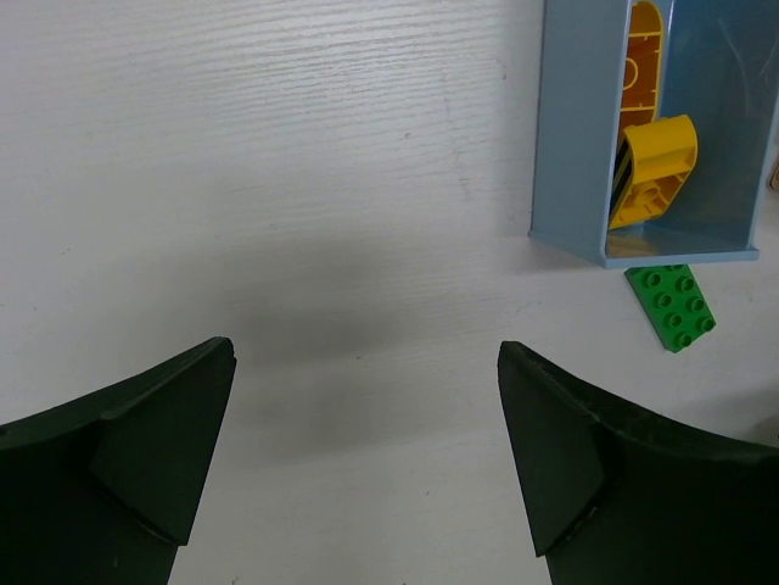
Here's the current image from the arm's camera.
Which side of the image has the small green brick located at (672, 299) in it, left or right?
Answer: right
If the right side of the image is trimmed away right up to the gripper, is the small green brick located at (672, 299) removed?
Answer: yes
